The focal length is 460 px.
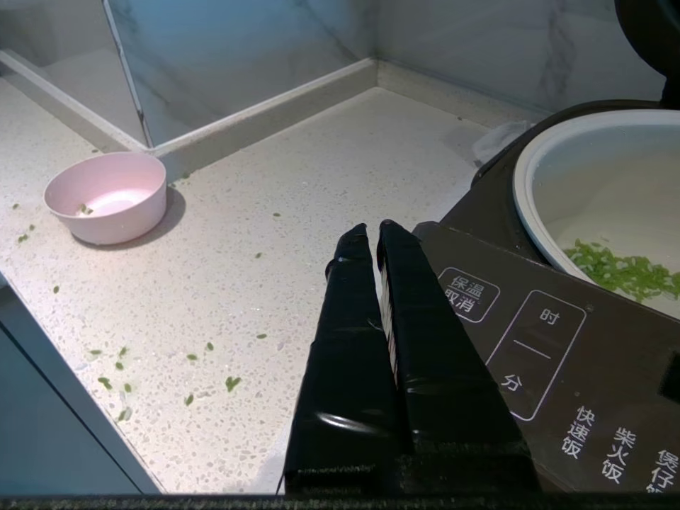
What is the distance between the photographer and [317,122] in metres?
0.650

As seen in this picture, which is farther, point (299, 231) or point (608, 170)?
point (299, 231)

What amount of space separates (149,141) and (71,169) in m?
0.086

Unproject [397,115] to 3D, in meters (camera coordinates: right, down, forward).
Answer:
(0.086, -0.204, 0.663)

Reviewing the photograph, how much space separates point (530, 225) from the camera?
0.243 metres

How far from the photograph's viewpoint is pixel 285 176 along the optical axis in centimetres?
55.4

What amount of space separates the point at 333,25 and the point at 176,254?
15.86 inches

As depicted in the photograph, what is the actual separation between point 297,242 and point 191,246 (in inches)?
4.26

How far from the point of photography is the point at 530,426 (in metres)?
0.138

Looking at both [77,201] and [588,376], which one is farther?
[77,201]

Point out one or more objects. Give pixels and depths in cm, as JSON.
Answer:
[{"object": "pot", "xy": [597, 127], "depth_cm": 30.5}, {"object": "rice cooker", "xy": [597, 367], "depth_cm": 14.7}]

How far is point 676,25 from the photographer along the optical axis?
301 millimetres

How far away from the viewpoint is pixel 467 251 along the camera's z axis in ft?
0.586

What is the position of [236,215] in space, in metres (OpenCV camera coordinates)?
(-0.111, -0.042, 0.500)

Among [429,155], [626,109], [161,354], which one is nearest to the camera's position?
[626,109]

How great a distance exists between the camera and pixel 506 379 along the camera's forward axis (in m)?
0.148

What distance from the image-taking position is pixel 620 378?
145mm

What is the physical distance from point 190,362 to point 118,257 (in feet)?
0.513
